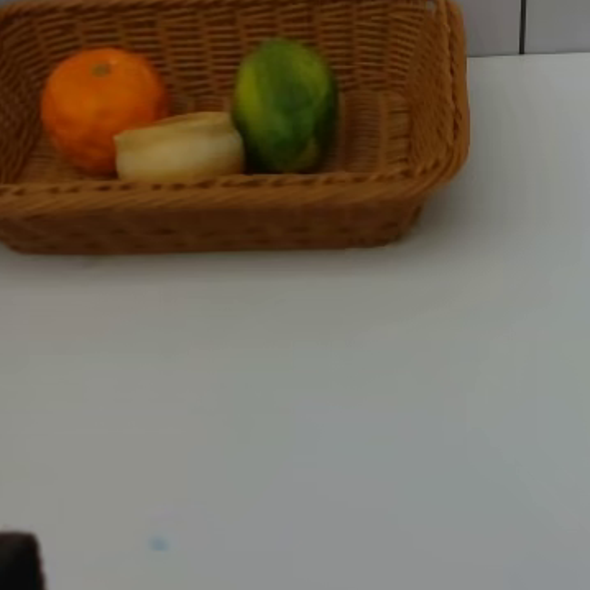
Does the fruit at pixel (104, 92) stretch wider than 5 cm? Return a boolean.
true
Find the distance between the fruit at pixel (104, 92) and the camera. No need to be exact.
56 cm
